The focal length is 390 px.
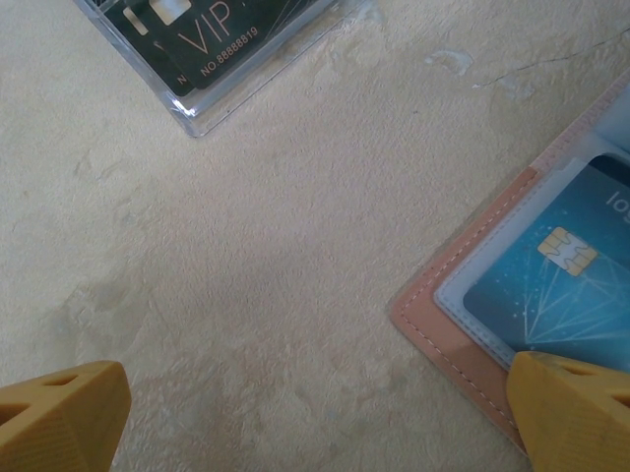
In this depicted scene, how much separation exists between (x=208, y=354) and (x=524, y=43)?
0.466 ft

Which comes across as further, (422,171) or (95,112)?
(95,112)

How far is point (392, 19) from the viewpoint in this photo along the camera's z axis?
13.9 cm

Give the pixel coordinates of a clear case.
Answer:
[212, 69]

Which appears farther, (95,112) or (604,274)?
(95,112)

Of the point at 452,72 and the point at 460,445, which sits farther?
the point at 452,72

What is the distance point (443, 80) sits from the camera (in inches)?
4.99

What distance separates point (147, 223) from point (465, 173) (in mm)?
110

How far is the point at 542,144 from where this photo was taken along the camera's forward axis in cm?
11.3

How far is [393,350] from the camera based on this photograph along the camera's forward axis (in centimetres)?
10.7

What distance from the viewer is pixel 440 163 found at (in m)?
0.12

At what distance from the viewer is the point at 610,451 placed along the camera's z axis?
2.52 inches

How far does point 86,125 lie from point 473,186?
0.506 ft

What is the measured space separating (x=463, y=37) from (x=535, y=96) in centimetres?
3.2

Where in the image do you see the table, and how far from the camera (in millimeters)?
(277, 256), 123 millimeters

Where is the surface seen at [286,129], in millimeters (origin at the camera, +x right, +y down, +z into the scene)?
(-9, -37, 136)

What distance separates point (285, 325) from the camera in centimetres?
11.6

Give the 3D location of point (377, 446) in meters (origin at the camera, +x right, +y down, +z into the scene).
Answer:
(0.018, 0.057, 0.101)

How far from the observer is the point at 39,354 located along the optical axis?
134 millimetres
